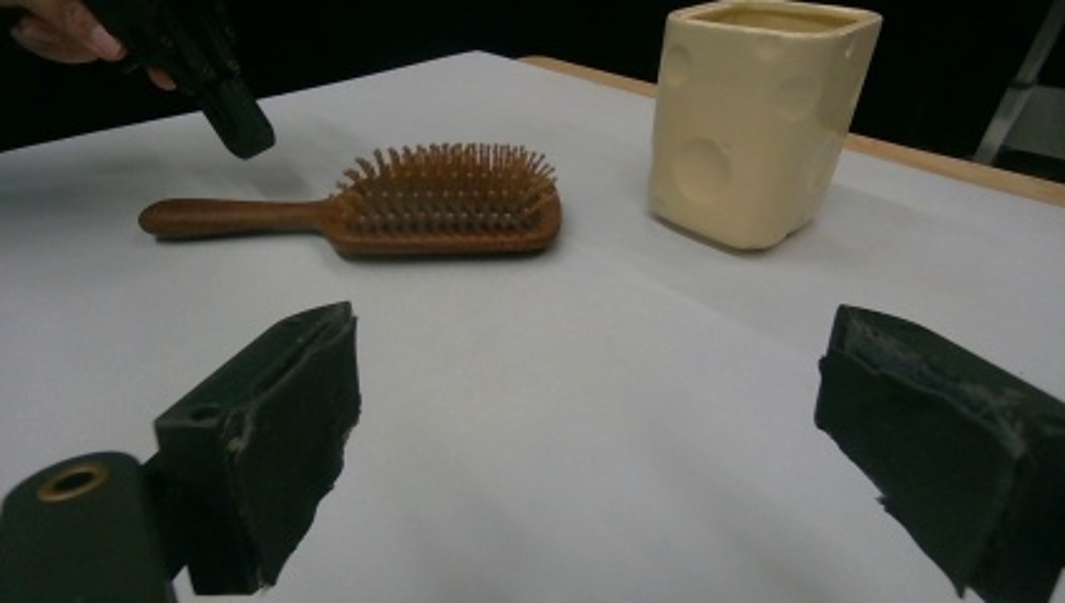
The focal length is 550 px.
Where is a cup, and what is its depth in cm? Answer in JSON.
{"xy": [754, 119], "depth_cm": 24.8}
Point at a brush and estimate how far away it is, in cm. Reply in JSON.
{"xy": [415, 209], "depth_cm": 29.0}
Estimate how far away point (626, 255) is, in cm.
29.5
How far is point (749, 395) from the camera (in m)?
0.213
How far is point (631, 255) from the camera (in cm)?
29.5
